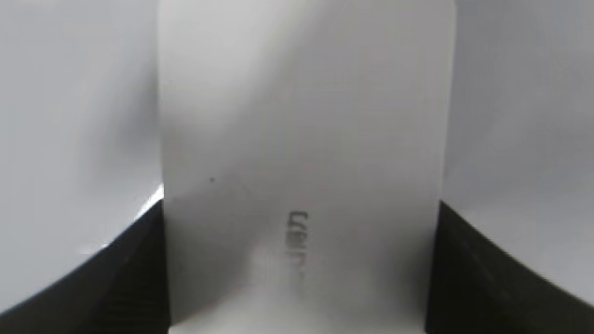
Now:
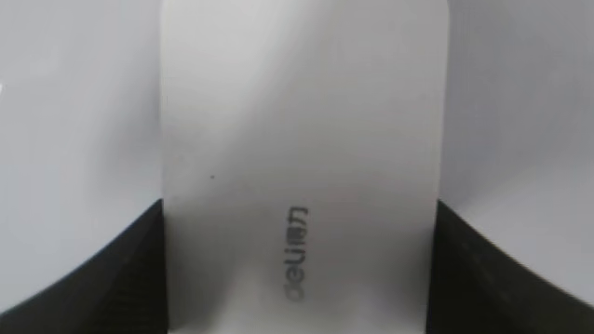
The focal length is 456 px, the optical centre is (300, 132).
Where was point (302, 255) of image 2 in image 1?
moved
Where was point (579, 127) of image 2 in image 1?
out of view
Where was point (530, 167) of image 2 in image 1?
out of view
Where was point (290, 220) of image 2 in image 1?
moved
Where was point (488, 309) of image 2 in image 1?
on the gripper
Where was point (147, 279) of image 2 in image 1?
on the gripper
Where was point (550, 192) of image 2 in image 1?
out of view
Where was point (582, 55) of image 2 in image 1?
out of view
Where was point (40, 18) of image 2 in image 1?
out of view
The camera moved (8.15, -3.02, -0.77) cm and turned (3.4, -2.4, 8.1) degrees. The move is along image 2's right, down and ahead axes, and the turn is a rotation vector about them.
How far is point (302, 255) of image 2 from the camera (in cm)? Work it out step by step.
In image 1: it moved, so can't triangulate
Estimated depth ≈ 10.5 cm
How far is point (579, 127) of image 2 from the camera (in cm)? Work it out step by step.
In image 1: out of view, so can't triangulate
Estimated depth ≈ 13.8 cm
